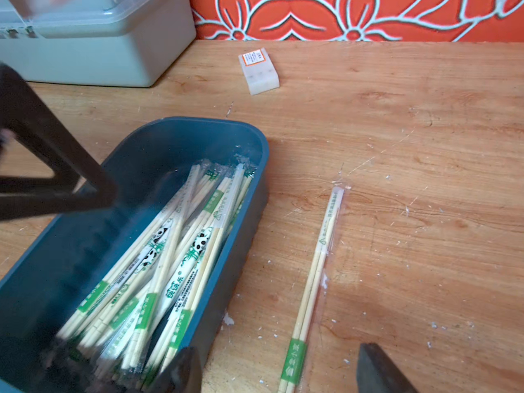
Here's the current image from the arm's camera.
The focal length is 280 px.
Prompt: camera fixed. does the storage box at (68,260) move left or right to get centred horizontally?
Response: Right.

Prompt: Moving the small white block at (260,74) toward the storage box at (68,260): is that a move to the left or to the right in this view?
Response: Left.

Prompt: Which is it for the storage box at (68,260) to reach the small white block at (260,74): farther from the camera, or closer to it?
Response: Farther.

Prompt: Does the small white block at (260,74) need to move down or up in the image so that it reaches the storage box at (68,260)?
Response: Down.

